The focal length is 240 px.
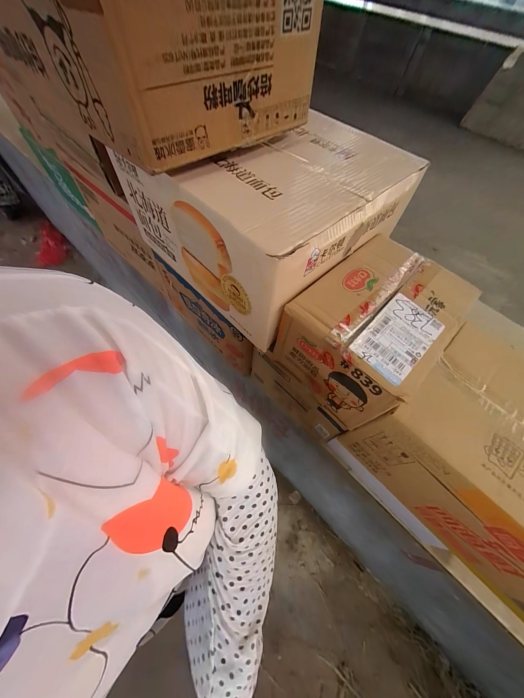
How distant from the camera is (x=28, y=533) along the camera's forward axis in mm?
125

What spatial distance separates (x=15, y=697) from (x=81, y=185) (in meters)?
0.866

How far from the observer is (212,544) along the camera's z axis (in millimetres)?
282

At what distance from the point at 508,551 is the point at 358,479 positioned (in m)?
0.277

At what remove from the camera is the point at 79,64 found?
241 mm

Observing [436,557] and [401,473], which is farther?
[436,557]

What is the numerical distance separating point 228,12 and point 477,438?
0.527 m

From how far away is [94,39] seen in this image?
20.5 cm

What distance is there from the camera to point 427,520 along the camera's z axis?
1.308 feet

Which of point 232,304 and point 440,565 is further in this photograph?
point 440,565

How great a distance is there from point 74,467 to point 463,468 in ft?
1.256

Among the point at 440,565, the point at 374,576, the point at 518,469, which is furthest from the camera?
the point at 374,576

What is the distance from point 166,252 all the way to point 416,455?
0.537 metres

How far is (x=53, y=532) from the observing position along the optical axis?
0.438ft

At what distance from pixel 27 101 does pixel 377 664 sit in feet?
6.807

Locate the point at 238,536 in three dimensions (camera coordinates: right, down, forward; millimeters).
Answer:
(-26, 207, 270)

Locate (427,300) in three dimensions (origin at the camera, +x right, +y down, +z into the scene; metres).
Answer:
(0.234, -0.068, 0.346)

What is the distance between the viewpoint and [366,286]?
35.4 centimetres

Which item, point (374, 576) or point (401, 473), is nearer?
point (401, 473)

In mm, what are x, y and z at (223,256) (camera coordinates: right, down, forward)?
(-52, -125, 330)

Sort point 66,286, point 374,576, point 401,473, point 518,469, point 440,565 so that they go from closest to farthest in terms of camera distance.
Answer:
point 66,286 → point 518,469 → point 401,473 → point 440,565 → point 374,576

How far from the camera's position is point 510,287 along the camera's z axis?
186.5 centimetres

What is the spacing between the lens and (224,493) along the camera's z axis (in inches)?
10.60
